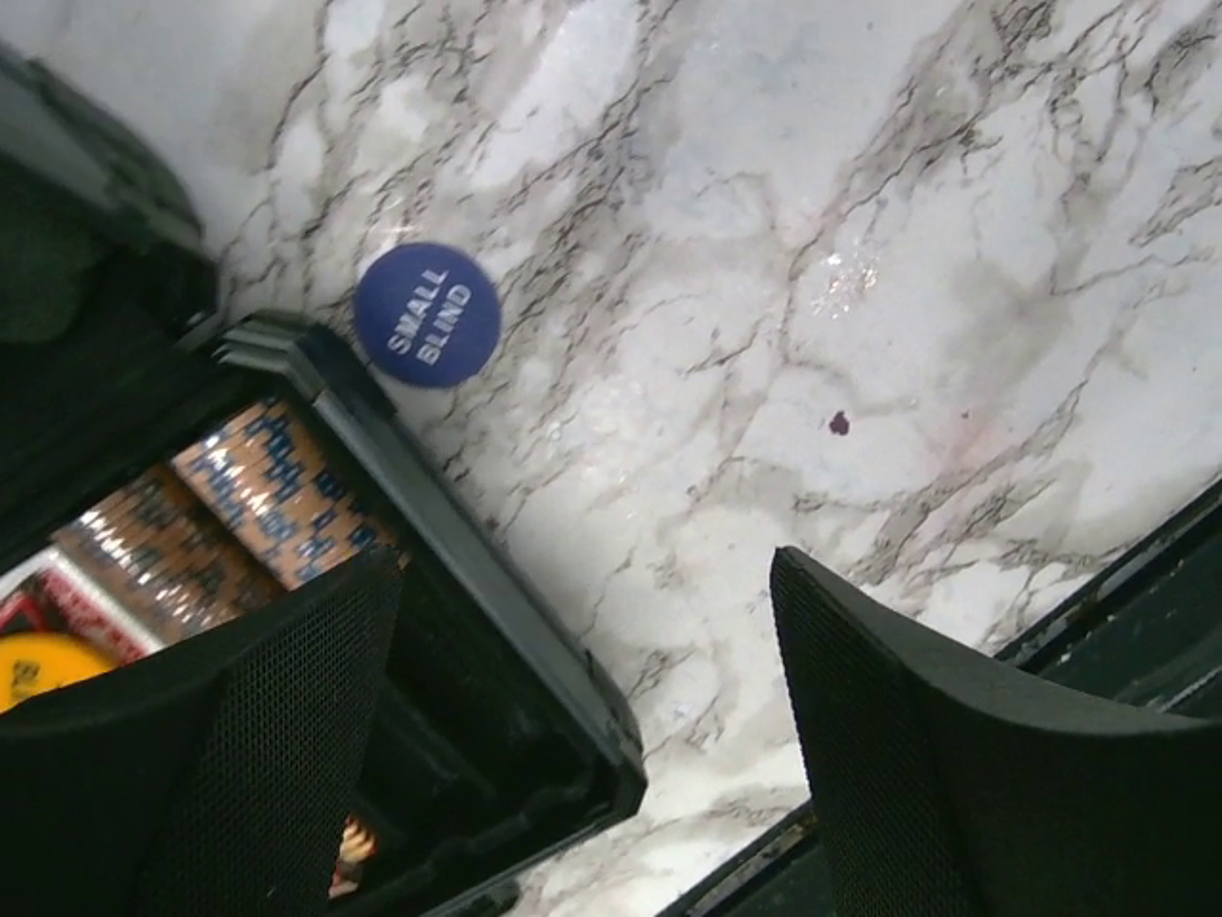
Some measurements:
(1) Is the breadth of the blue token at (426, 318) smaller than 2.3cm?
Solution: no
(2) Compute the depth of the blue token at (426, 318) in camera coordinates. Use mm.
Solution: Maybe 247mm.
